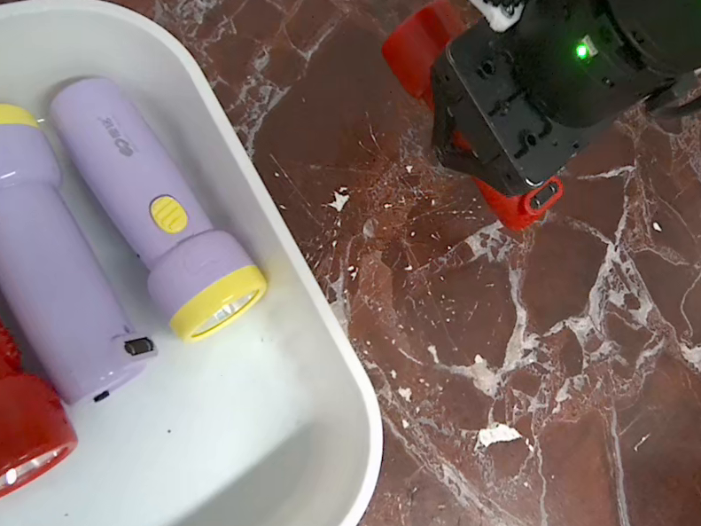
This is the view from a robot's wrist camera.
Question: Which is nearer to the camera, would you say: pixel (366, 273) or the white tub located at (189, 471)? Reply in plain English.
Answer: The white tub located at (189, 471) is closer to the camera.

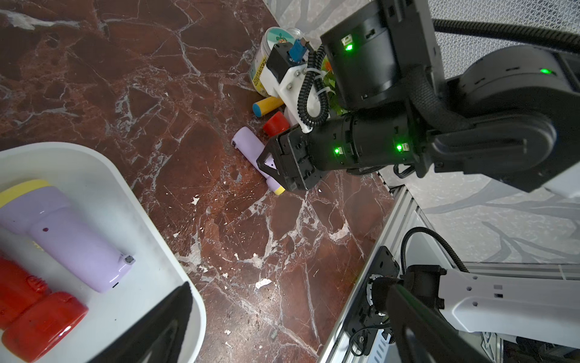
Question: Which is nearer to the camera, would you say: pixel (418, 132) or the white storage box located at (126, 188)? Reply in plain English.
Answer: Pixel (418, 132) is closer to the camera.

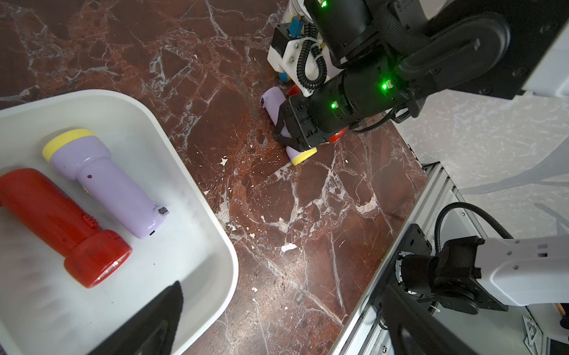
Question: Which is nearer to the camera, would you say: pixel (96, 189) or pixel (432, 324)? Reply in plain English.
Answer: Pixel (432, 324) is closer to the camera.

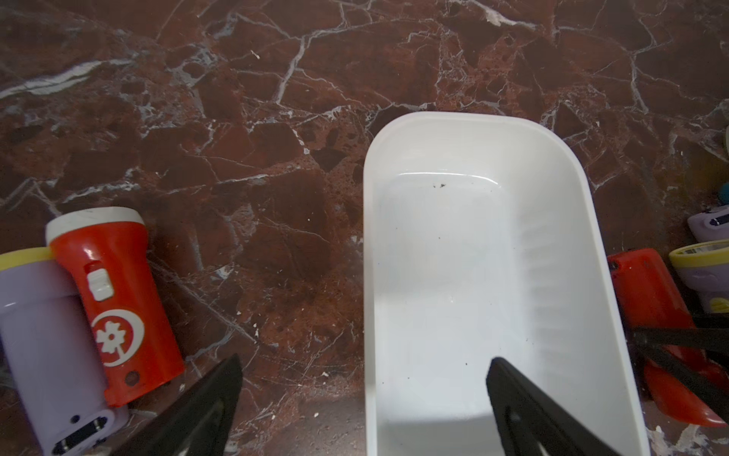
Question: Which is nearer to the camera, would you say: pixel (480, 300) or the red flashlight located at (114, 301)? Reply in plain English.
Answer: The red flashlight located at (114, 301) is closer to the camera.

